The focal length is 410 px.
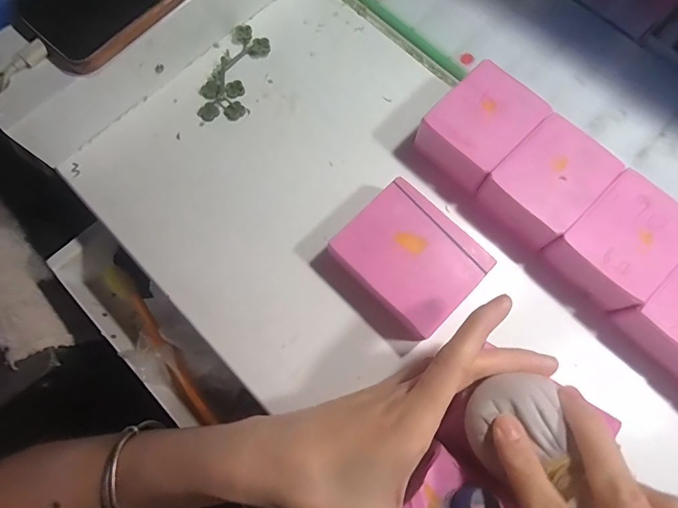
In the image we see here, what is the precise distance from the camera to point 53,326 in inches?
13.15

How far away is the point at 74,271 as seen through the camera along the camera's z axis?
0.332m

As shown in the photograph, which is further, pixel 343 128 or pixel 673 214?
pixel 343 128

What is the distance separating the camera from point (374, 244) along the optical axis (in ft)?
0.825

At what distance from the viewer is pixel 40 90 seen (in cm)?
26.2

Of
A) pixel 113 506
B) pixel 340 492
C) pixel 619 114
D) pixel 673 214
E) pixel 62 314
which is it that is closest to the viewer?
pixel 340 492

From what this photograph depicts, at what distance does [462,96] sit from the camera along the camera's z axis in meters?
0.271

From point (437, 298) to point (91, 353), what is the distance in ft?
0.977

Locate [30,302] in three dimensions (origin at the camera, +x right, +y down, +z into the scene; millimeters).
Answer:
(-252, 40, 338)

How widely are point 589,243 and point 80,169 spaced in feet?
1.119

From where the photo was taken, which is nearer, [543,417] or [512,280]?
[543,417]

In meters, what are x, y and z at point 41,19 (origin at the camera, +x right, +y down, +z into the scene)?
(-0.207, -0.163, 0.290)

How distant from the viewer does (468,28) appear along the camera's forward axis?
1.048ft

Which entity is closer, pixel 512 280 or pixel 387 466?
pixel 387 466

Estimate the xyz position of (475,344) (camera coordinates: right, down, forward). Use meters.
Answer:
(0.066, 0.043, 0.198)

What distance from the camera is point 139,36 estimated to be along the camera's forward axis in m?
0.270

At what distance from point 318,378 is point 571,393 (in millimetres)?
137

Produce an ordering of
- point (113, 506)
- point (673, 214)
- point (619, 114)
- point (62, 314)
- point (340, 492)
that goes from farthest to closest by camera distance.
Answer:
point (62, 314) → point (619, 114) → point (673, 214) → point (113, 506) → point (340, 492)

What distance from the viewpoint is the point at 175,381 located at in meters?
0.323

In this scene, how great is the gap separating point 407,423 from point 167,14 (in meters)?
0.290

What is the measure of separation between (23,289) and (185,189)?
17.4 cm

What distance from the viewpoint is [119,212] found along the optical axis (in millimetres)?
295

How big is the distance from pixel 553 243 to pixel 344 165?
5.79 inches
